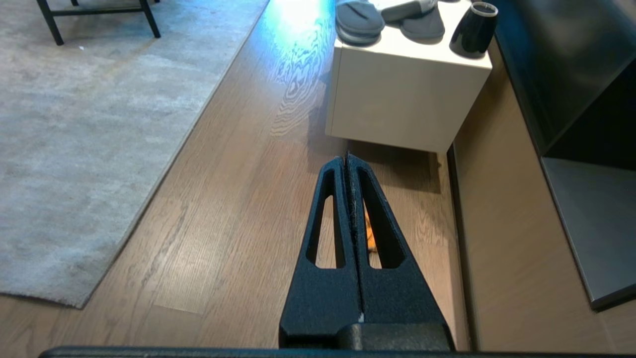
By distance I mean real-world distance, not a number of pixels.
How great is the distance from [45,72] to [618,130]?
5.923 feet

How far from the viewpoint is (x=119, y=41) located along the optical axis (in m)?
1.445

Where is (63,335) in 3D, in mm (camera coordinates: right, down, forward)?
(-568, 357, 715)

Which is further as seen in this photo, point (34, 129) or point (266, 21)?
point (266, 21)

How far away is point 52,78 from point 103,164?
0.562 m

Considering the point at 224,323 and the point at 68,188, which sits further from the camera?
the point at 68,188

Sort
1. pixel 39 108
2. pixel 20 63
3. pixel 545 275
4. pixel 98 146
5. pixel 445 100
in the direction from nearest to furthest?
pixel 545 275, pixel 445 100, pixel 98 146, pixel 39 108, pixel 20 63

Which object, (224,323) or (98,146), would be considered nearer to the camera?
(224,323)

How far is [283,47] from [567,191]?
1.298m

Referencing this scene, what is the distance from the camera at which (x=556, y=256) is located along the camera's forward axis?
0.519m

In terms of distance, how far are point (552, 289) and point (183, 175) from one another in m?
0.968

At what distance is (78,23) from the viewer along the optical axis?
1513mm

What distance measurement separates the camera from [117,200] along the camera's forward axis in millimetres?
931

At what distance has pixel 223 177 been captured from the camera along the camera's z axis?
1011 millimetres

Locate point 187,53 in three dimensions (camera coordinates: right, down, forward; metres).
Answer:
(-0.569, -0.560, 1.420)

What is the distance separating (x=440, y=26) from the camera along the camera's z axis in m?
0.825

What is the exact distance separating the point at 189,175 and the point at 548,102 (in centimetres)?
96.2

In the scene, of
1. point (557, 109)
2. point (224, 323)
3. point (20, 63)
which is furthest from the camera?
point (20, 63)

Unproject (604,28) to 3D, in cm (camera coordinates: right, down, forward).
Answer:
(48.6, -25.1, 51.8)

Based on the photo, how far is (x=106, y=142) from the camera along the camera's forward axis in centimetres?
106.6

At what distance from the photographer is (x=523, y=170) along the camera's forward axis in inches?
25.98

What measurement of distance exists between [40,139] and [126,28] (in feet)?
2.448

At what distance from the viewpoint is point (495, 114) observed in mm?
823
